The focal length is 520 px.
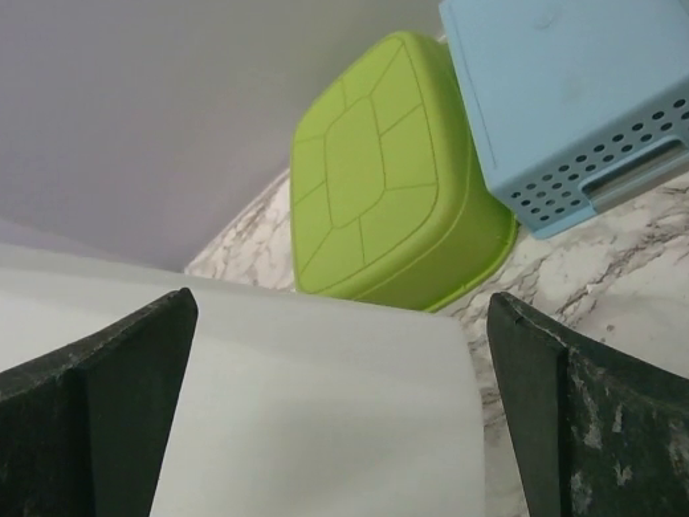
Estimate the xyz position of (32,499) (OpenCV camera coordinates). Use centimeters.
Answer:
(-4.7, 3.6, 8.0)

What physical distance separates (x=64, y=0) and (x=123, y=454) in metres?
0.67

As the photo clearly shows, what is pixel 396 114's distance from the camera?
0.55 m

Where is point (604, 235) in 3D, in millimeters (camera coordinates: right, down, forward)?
(216, -19, 423)

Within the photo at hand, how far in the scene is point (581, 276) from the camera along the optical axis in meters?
0.43

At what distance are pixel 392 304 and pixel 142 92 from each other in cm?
47.5

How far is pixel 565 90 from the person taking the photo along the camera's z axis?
1.293ft

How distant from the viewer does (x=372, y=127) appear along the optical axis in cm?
58.2

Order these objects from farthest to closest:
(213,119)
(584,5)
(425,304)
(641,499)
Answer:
(213,119) → (425,304) → (584,5) → (641,499)

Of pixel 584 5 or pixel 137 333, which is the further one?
pixel 584 5

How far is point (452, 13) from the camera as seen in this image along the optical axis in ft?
1.74

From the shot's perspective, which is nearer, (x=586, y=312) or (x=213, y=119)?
(x=586, y=312)

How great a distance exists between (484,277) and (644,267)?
0.472ft

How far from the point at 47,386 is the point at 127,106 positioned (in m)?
0.75

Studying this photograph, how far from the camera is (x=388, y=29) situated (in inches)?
26.43

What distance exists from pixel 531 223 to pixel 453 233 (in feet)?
0.23

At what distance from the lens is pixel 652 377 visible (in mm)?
84

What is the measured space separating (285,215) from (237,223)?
0.519 ft

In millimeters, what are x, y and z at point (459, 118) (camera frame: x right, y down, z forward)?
(115, -141, 515)

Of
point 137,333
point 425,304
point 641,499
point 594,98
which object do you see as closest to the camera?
point 641,499

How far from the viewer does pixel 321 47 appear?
2.253 feet

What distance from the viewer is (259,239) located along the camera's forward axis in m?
0.87
